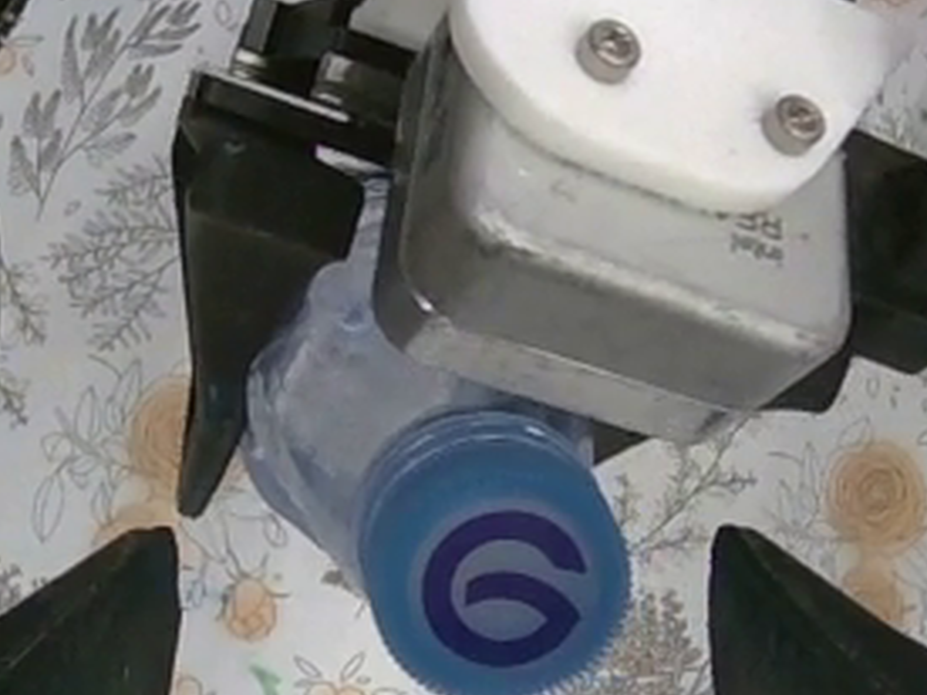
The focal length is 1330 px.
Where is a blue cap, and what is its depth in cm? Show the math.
Position in the image: (493, 554)
Opposite edges: (423, 423), (555, 688)
Apparent span = √((555 - 423)² + (688 - 423)²) = 296 px
Actual span ≈ 3.5 cm
Distance = focal length × actual span / apparent span = 1330 × 3.5 / 296 = 15.7 cm
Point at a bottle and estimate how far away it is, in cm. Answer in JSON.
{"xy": [446, 494], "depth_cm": 15.2}
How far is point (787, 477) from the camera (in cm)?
46.1
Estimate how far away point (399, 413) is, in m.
0.18
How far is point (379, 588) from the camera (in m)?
0.15
